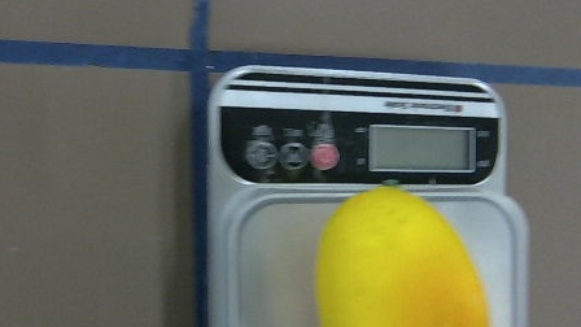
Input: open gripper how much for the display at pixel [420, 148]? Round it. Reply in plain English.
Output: About 2 cm.
